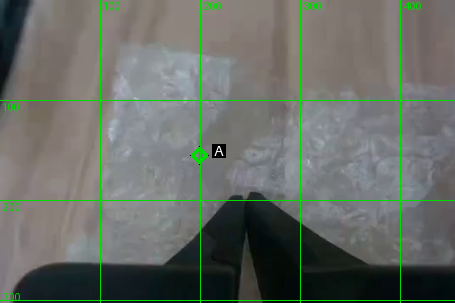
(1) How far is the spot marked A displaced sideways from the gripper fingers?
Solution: Left by 1.8 cm
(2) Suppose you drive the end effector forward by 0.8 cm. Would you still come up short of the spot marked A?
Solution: Yes
